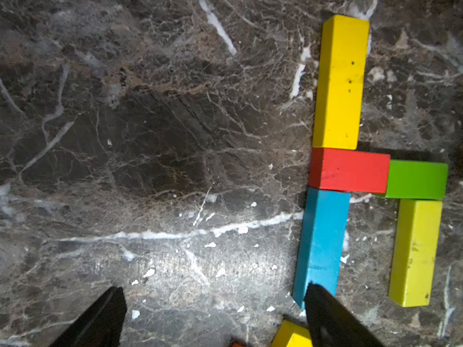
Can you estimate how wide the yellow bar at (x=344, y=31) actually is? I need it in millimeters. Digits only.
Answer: 32
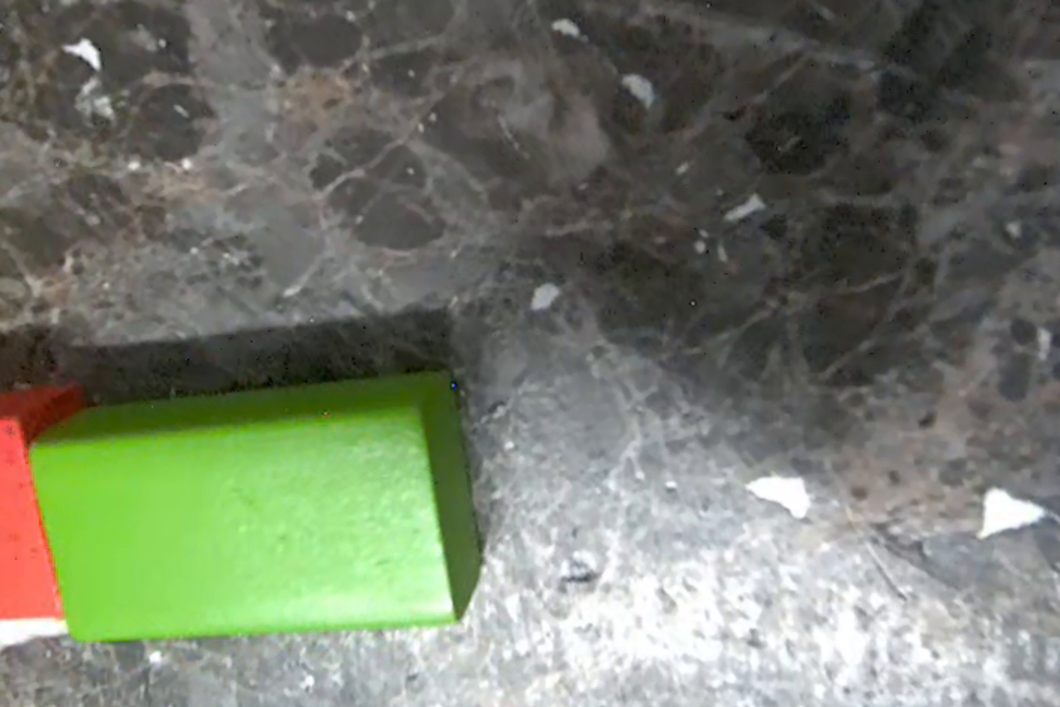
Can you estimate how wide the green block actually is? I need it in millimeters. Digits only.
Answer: 32
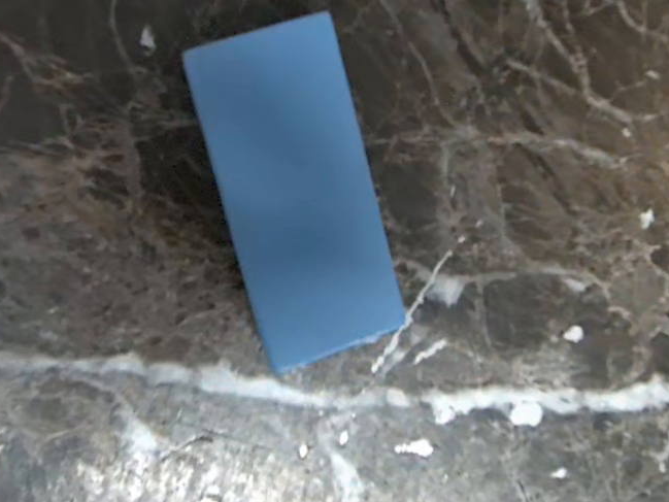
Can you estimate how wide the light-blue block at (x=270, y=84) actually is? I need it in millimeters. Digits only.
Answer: 29
